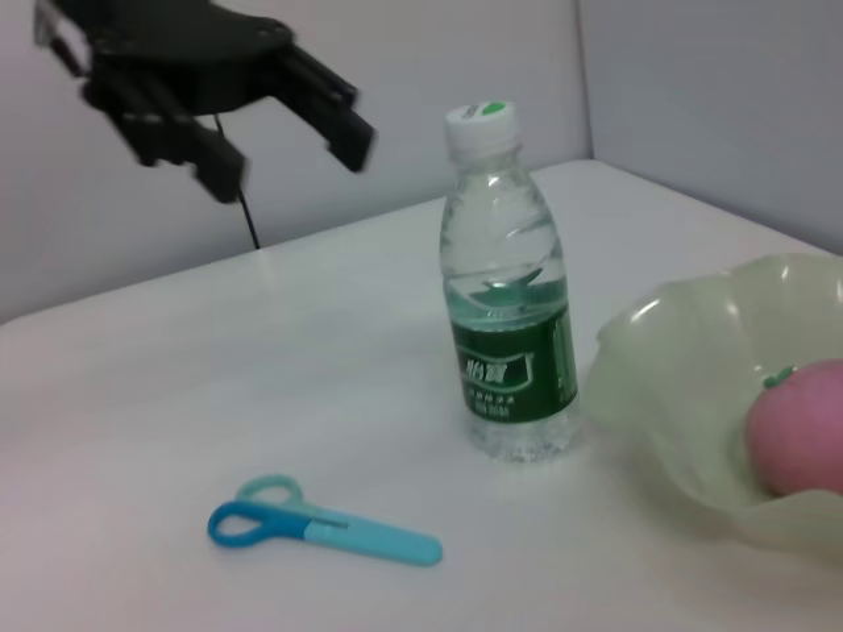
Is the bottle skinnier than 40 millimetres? No
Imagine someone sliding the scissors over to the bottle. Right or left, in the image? Right
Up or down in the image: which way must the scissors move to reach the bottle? Up
